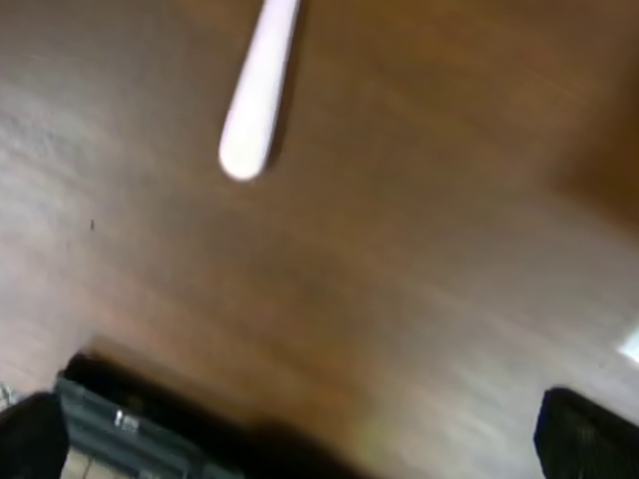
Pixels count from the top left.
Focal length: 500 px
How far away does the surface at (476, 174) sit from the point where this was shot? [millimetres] Approx. 213 mm
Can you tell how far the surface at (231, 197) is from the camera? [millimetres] Approx. 236 mm
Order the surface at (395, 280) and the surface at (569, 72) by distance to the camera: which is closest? The surface at (569, 72)
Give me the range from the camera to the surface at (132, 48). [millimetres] Approx. 213 mm
